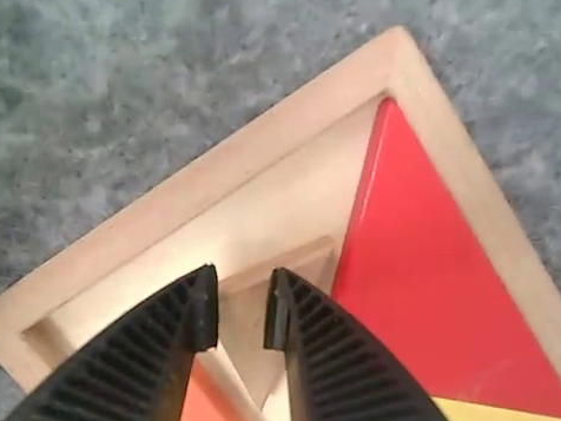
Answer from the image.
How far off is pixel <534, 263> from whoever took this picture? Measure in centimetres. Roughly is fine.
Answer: 13
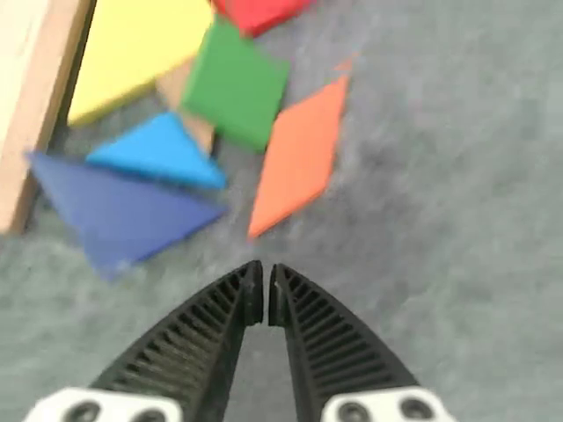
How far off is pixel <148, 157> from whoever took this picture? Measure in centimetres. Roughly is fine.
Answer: 14
